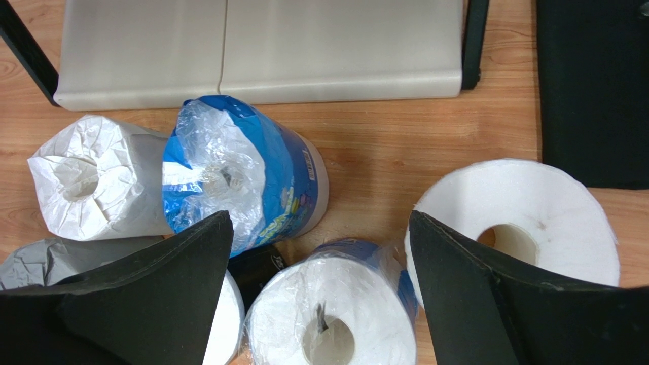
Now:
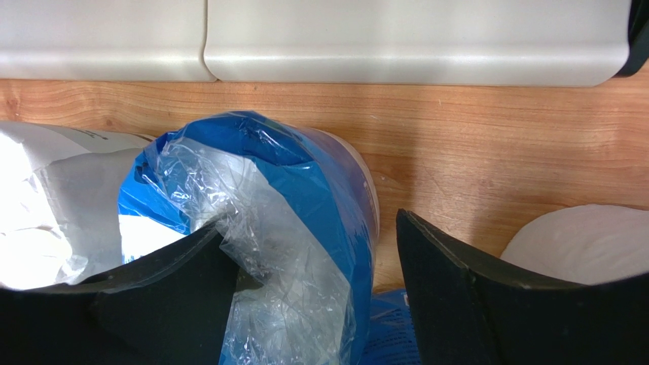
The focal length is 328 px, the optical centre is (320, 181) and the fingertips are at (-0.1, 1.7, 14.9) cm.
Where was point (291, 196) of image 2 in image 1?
[243, 128]
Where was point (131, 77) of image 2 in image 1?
[175, 105]
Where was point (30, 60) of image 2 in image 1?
[117, 95]
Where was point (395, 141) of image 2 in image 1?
[339, 138]
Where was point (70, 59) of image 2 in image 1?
[140, 93]
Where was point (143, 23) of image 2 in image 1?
[185, 71]
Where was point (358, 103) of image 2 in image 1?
[315, 115]
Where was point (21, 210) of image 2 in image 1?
[115, 157]
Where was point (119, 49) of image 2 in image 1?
[170, 87]
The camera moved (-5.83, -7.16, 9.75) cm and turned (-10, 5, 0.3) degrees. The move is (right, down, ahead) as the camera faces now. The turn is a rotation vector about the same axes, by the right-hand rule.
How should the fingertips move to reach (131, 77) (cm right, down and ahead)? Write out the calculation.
Match in image 1: (175, 105)
Lens distortion: small
Corrected for the turn = (175, 105) rotated by (10, -5, -0.3) degrees = (129, 37)
Disparity in y = 37 - 77 = -40 px
Pixels from centre = 37 - 181 = -144 px
Depth = (focal length * move down - pixels from centre * move ahead) / disparity = (328 * (-7.16) - (-144) * 9.75) / (-40) = (-2348.48 - (-1404)) / (-40) = -944.48 / (-40) = 23.6 cm
Right of the camera = (x - centre x) * depth / focal length = (131 - 320) * 23.6 / 328 = -13.6 cm
Down from the camera = (y - centre y) * depth / focal length = (77 - 181) * 23.6 / 328 = -7.5 cm
From the fingertips = (right, down, depth) - fingertips = (-13.6, -7.5, 23.6) - (-0.1, 1.7, 14.9) = (-13.5, -9.2, 8.7) cm
Between the fingers? no
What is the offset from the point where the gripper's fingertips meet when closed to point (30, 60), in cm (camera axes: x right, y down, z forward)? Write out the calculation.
Match in image 1: (117, 95)
Lens distortion: small
Corrected for the turn = (117, 95) rotated by (10, -5, -0.3) degrees = (59, 24)
Disparity in y = 24 - 60 = -36 px
Pixels from centre = 24 - 181 = -157 px
Depth = (focal length * move down - pixels from centre * move ahead) / disparity = (328 * (-7.16) - (-157) * 9.75) / (-36) = (-2348.48 - (-1530.75)) / (-36) = -817.73 / (-36) = 22.7 cm
Right of the camera ≈ -20.3 cm
Down from the camera ≈ -8.5 cm
From the fingertips = (right, down, depth) - fingertips = (-20.3, -8.5, 22.7) - (-0.1, 1.7, 14.9) = (-20.2, -10.2, 7.8) cm
Between the fingers? no
